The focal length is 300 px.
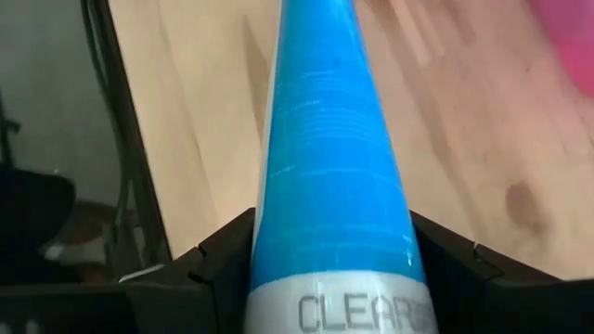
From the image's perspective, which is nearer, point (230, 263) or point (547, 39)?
point (230, 263)

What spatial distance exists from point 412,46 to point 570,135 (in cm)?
10.0

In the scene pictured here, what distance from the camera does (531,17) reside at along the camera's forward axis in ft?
0.560

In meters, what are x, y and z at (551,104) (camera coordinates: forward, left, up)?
(0.166, -0.139, 0.035)

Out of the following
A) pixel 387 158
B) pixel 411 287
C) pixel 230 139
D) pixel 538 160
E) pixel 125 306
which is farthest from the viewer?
pixel 230 139

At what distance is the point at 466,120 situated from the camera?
0.178m

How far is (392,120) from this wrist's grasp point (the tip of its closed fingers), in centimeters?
10.5

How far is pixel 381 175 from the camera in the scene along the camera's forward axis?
76 millimetres

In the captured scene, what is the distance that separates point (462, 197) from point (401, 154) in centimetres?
4.3

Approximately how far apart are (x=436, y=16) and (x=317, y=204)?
17.6cm

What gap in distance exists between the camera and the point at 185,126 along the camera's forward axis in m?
0.235

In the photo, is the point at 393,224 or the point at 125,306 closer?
the point at 125,306

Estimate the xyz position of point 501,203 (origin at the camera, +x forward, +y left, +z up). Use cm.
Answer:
(17.1, -11.4, -2.1)

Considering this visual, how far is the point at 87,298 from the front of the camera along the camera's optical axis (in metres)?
0.034

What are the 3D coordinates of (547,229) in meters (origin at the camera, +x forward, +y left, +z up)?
(0.164, -0.135, -0.034)

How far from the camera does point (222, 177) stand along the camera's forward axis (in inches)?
8.78

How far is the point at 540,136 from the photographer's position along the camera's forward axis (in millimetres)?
167

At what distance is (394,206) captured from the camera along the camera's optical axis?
0.073m

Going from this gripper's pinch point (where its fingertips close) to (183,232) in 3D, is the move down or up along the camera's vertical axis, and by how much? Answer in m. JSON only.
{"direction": "down", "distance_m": 0.032}

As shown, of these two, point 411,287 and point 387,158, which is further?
point 387,158

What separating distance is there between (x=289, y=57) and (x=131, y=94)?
20.5 centimetres

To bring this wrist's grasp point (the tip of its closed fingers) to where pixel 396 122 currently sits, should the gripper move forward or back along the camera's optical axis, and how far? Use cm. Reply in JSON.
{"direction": "forward", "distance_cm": 8.0}

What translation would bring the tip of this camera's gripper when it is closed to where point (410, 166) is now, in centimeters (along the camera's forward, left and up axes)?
(7.7, -5.7, 1.9)

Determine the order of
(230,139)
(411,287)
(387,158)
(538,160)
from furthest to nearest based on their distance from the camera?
(230,139), (538,160), (387,158), (411,287)

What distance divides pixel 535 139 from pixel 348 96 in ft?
0.461

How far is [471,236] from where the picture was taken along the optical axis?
0.174 metres

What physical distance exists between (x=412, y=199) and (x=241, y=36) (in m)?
0.168
